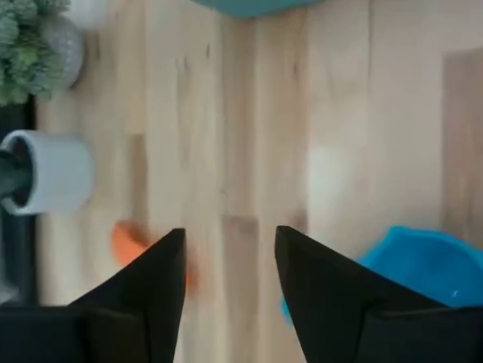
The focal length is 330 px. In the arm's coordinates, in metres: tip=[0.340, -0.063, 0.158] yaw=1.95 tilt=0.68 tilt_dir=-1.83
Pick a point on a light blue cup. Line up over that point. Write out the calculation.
Light blue cup: at (461, 275)
Going straight down, the gripper lands at: (332, 216)
Gap right in the image ≈ 0.076 m
Gap up in the image ≈ -0.033 m
Image right, in the arm's axes = (cos(yaw), sin(yaw)) = (cos(1.95), sin(1.95)) = (-0.370, 0.929)
Image up, in the arm's axes = (-sin(yaw), cos(yaw)) = (-0.929, -0.370)
Move = gap right × image right + gap up × image up = 0.076 × (-0.370, 0.929) + (-0.033) × (-0.929, -0.370) = (0.003, 0.083) m
New position = tip + move = (0.340, -0.063) + (0.003, 0.083) = (0.343, 0.020) m
Length of the move = √(0.003² + 0.083²) = 0.083 m
Already lined up (within 0.02 m)? 0.083 ≥ 0.02, so no
